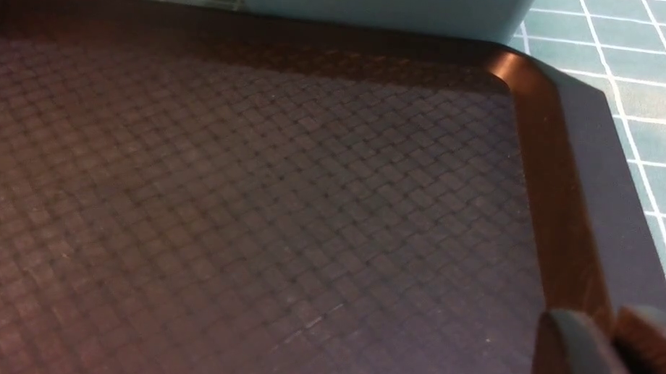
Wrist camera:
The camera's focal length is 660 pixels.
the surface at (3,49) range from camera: 14.9 in
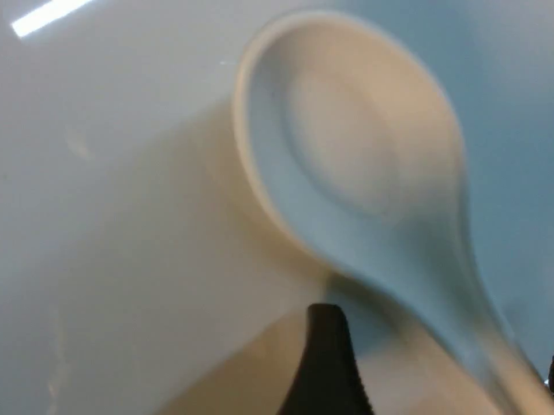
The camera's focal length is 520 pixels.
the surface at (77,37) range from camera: 4.0 in
